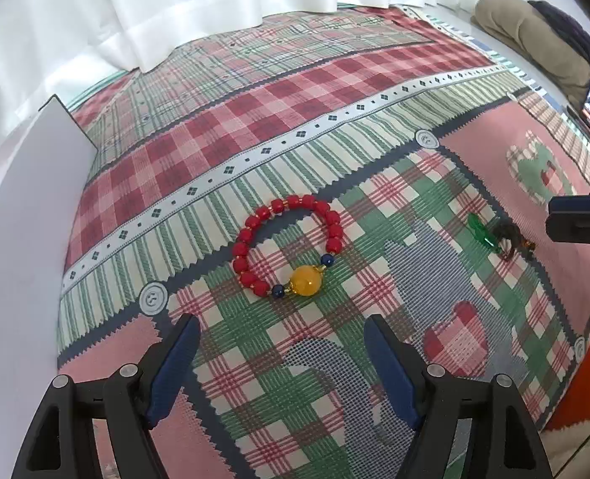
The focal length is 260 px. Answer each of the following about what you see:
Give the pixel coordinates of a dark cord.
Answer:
(509,231)

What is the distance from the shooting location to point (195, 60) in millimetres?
295

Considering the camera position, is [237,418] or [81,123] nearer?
[237,418]

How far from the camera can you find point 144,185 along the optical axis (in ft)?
0.626

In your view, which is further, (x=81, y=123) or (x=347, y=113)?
(x=81, y=123)

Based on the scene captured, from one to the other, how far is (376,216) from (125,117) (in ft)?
1.025

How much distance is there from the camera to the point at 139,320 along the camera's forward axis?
0.141 m

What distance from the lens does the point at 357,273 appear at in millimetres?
146

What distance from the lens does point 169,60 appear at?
0.312 meters

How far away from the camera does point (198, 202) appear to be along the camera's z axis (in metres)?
0.177

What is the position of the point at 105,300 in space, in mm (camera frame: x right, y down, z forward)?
(-136, 43, 148)

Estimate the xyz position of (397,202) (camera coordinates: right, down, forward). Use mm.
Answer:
(68, -25, 163)

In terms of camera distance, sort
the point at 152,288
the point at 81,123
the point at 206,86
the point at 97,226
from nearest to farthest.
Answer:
1. the point at 152,288
2. the point at 97,226
3. the point at 206,86
4. the point at 81,123

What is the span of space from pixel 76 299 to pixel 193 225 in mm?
120

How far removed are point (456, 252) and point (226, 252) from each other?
149 millimetres

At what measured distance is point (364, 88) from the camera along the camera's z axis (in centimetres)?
22.4

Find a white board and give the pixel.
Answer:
(9,240)

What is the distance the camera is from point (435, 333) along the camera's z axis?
0.414ft

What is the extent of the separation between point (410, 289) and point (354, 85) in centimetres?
20.6

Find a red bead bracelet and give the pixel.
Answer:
(289,251)
